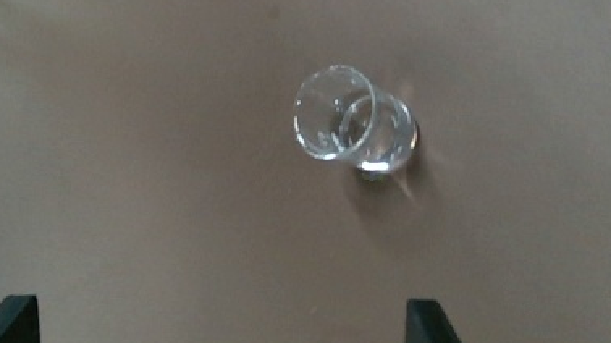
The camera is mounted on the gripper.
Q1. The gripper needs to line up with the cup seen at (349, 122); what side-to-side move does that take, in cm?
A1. 6 centimetres right

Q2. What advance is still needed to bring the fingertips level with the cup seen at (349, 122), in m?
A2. 0.21 metres

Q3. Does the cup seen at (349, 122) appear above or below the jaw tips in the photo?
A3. above

